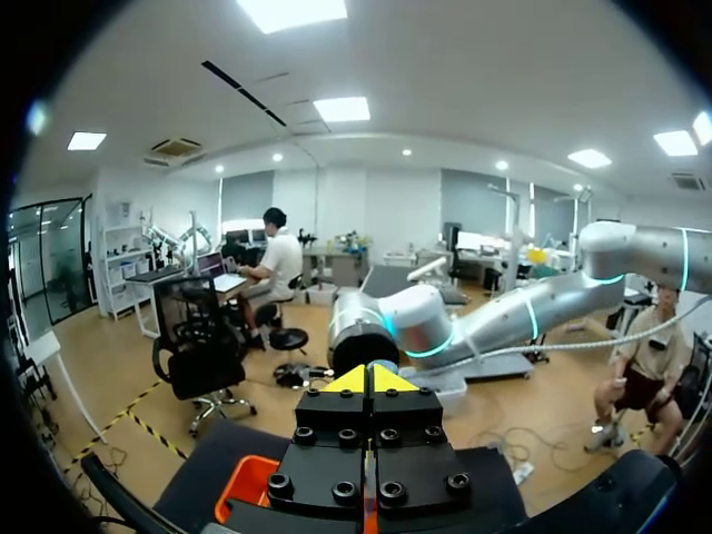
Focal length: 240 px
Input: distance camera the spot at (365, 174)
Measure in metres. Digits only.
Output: 4.53
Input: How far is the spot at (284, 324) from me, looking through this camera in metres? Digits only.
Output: 2.75
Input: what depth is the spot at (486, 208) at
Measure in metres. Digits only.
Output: 4.63
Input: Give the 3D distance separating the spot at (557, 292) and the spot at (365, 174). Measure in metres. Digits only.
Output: 4.75
